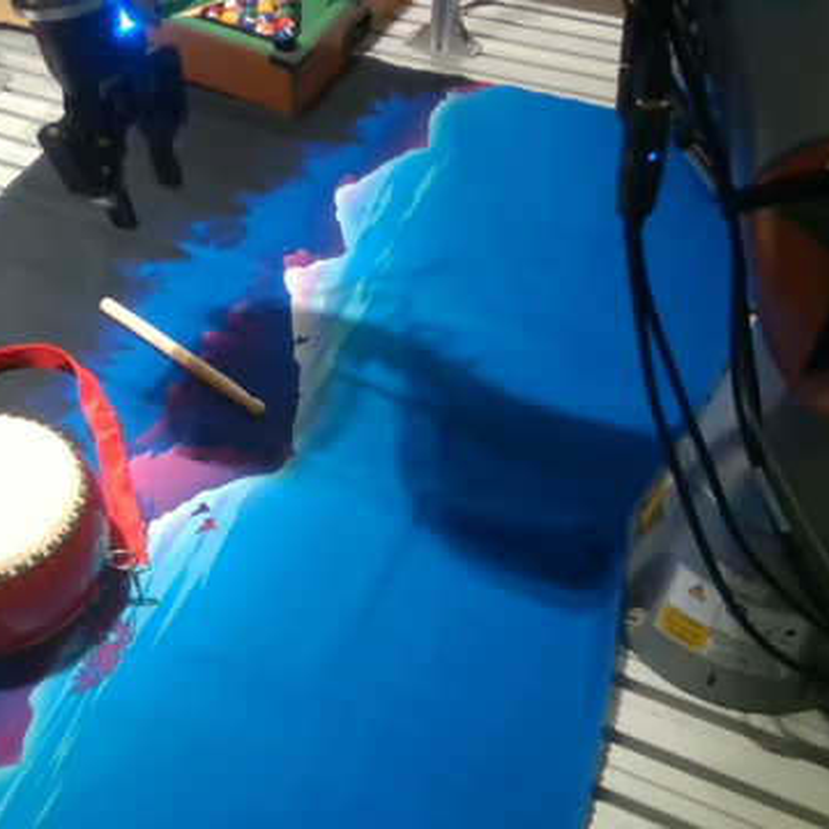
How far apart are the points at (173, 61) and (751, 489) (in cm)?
50.8
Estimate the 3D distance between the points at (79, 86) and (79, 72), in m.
0.011
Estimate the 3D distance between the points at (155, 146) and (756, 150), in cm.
47.3
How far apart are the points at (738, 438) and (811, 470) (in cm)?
4.7
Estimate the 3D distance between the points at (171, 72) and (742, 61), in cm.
44.4
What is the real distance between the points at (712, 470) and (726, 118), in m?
0.259
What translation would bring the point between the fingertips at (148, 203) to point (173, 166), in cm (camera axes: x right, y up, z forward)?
2.0, 2.9, -0.1
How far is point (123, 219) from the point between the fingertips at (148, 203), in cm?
3.9
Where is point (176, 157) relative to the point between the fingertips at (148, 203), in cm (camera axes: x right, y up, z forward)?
2.2, 3.5, -0.4
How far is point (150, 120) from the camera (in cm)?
80.1
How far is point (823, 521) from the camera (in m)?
0.643
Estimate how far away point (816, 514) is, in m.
0.645
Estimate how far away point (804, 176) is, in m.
0.478
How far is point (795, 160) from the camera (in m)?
0.479
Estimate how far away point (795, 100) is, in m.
0.470
